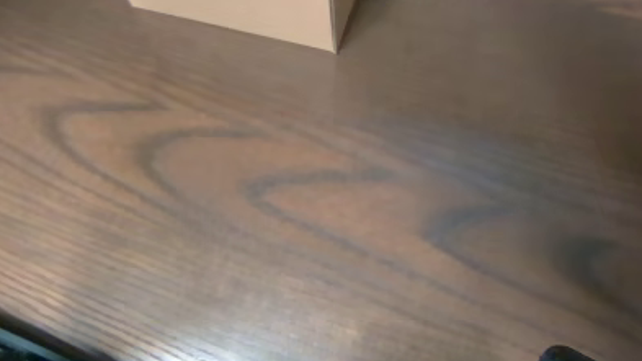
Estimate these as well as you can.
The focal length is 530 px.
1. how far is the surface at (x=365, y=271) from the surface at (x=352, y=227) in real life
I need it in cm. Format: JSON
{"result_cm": 3.4}
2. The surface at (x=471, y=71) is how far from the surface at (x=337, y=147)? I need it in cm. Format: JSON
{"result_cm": 12.2}
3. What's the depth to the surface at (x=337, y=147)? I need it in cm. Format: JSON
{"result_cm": 41.6}
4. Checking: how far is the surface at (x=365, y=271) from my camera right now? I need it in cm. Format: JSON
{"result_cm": 38.5}
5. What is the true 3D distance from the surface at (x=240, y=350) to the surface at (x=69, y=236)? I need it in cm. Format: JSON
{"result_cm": 16.6}
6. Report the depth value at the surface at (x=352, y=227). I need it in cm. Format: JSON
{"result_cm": 39.6}
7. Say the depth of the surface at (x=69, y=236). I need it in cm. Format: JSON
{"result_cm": 40.6}
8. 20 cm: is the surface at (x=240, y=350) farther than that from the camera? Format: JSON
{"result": true}
